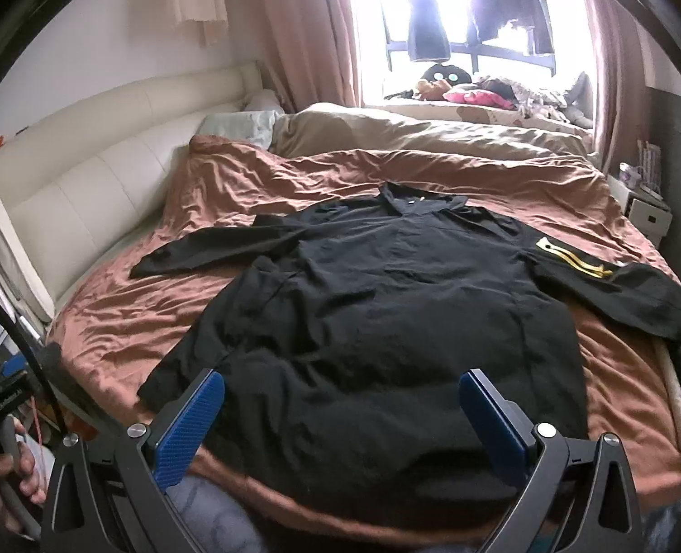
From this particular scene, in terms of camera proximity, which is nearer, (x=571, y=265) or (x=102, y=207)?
(x=571, y=265)

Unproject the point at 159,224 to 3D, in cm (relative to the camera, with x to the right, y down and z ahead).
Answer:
(-82.1, -25.0, 108.2)

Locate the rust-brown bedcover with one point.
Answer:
(172, 311)

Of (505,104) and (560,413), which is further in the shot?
(505,104)

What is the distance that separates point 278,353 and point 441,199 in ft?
2.124

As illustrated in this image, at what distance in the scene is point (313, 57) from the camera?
54.45 inches

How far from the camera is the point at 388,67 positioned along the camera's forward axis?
1.760m

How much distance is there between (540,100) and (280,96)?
5.734 ft

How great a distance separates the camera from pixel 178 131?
1.134 metres

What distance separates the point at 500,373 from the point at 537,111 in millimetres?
1836

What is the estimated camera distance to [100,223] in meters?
0.825

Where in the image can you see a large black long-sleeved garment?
(381, 311)

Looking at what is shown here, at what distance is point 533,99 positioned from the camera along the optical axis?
4.094 ft

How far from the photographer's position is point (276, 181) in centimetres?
107.3

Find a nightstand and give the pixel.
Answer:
(648,211)

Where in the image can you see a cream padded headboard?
[73,176]

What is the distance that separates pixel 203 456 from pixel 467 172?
1.011 meters

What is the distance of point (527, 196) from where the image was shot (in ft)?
2.496

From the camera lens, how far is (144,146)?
97.9 centimetres

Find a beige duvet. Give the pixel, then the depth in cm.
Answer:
[412,130], 109.4 cm

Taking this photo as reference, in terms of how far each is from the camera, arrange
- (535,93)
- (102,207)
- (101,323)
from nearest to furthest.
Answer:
(101,323), (102,207), (535,93)

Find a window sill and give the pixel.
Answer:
(435, 110)

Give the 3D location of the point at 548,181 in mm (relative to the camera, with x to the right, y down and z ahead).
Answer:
(688, -327, 715)
